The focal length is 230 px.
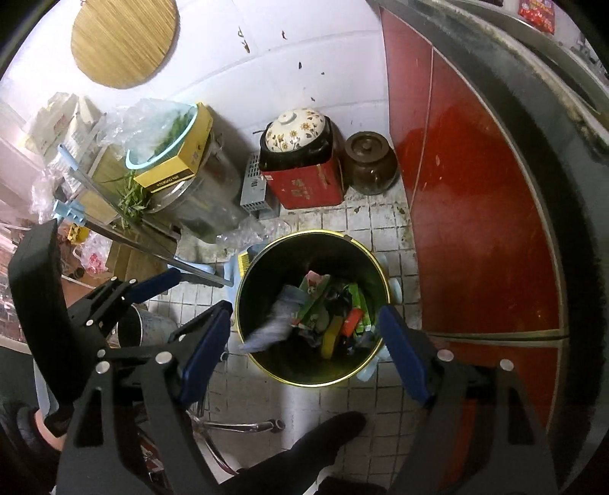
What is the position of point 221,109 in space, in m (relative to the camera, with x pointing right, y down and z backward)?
(-0.330, -0.549, -0.750)

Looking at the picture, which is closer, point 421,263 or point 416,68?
point 416,68

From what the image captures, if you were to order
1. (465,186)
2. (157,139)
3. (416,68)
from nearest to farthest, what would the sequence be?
(465,186), (416,68), (157,139)

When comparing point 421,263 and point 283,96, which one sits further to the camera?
point 283,96

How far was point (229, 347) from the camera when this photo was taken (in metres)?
0.858

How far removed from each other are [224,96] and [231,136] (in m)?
0.224

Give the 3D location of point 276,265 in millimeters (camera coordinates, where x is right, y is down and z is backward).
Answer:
(-55, 27, -423)

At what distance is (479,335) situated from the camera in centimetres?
23.1

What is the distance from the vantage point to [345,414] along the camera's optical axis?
645mm

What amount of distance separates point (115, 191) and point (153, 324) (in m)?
0.567

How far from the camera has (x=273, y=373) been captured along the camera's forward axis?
30.5 centimetres

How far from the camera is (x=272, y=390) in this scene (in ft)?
2.475

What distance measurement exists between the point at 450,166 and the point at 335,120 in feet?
2.135

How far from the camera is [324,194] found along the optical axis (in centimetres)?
86.3

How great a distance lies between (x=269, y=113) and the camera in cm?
78.8

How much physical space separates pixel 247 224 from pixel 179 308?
21.31 inches

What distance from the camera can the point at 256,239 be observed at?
2.992ft

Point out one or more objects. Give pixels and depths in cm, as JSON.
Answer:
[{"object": "trash", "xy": [324, 316], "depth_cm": 50.3}, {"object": "bin", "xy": [266, 266], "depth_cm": 40.4}]
